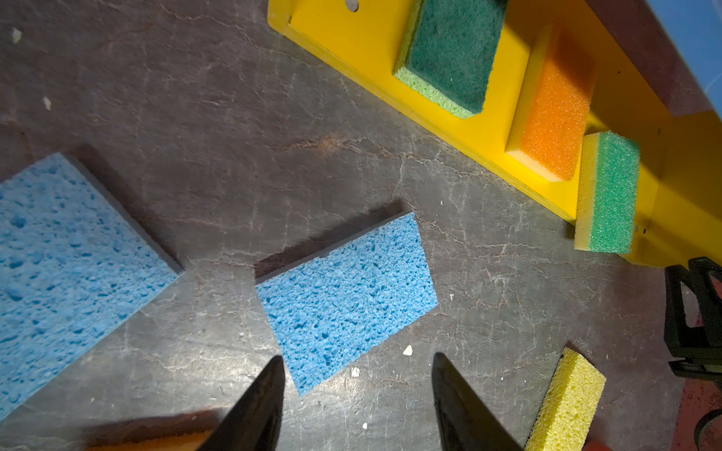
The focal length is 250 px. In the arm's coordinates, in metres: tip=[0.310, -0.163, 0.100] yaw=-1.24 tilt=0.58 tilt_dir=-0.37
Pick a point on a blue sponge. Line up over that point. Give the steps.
Blue sponge: at (347, 296)
Spot straight below the gripper: (309, 304)
Gap right in the picture ≈ 0.026 m
Gap up in the picture ≈ 0.002 m
Picture right, in the arm's axes = (cos(yaw), sin(yaw)) = (cos(-1.24), sin(-1.24)) = (0.325, -0.946)
Picture up, in the arm's axes = (-sin(yaw), cos(yaw)) = (0.946, 0.325)
Move = gap right · picture right + gap up · picture up = 0.026 · (0.325, -0.946) + 0.002 · (0.946, 0.325) = (0.010, -0.024) m
Goal = tip + move = (0.310, -0.163) + (0.010, -0.024) = (0.320, -0.187) m
Distance to move = √(0.010² + (-0.024)²) = 0.026 m
Lined up before the move (within 0.02 m)? 0.026 ≥ 0.02, so no
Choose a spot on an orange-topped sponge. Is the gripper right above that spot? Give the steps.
Orange-topped sponge: at (557, 87)
Spot straight below the gripper: (309, 304)
Gap right in the picture ≈ 0.216 m
Gap up in the picture ≈ 0.160 m
Picture right, in the arm's axes = (cos(yaw), sin(yaw)) = (cos(-1.24), sin(-1.24)) = (0.325, -0.946)
Picture up, in the arm's axes = (-sin(yaw), cos(yaw)) = (0.946, 0.325)
Move = gap right · picture right + gap up · picture up = 0.216 · (0.325, -0.946) + 0.160 · (0.946, 0.325) = (0.222, -0.152) m
Goal = tip + move = (0.310, -0.163) + (0.222, -0.152) = (0.532, -0.315) m
Distance to move = √(0.222² + (-0.152)²) = 0.269 m
Lined up (within 0.02 m)? 0.269 ≥ 0.02, so no
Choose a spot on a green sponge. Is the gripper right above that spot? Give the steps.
Green sponge: at (447, 52)
Spot straight below the gripper: (309, 304)
Gap right in the picture ≈ 0.093 m
Gap up in the picture ≈ 0.160 m
Picture right, in the arm's axes = (cos(yaw), sin(yaw)) = (cos(-1.24), sin(-1.24)) = (0.325, -0.946)
Picture up, in the arm's axes = (-sin(yaw), cos(yaw)) = (0.946, 0.325)
Move = gap right · picture right + gap up · picture up = 0.093 · (0.325, -0.946) + 0.160 · (0.946, 0.325) = (0.182, -0.036) m
Goal = tip + move = (0.310, -0.163) + (0.182, -0.036) = (0.492, -0.199) m
Distance to move = √(0.182² + (-0.036)²) = 0.186 m
Lined up (within 0.02 m)? 0.186 ≥ 0.02, so no
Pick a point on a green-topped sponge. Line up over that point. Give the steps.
Green-topped sponge: at (610, 154)
Spot straight below the gripper: (309, 304)
Gap right in the picture ≈ 0.310 m
Gap up in the picture ≈ 0.114 m
Picture right, in the arm's axes = (cos(yaw), sin(yaw)) = (cos(-1.24), sin(-1.24)) = (0.325, -0.946)
Picture up, in the arm's axes = (-sin(yaw), cos(yaw)) = (0.946, 0.325)
Move = gap right · picture right + gap up · picture up = 0.310 · (0.325, -0.946) + 0.114 · (0.946, 0.325) = (0.209, -0.256) m
Goal = tip + move = (0.310, -0.163) + (0.209, -0.256) = (0.519, -0.419) m
Distance to move = √(0.209² + (-0.256)²) = 0.330 m
Lined up before the move (within 0.02 m)? 0.330 ≥ 0.02, so no
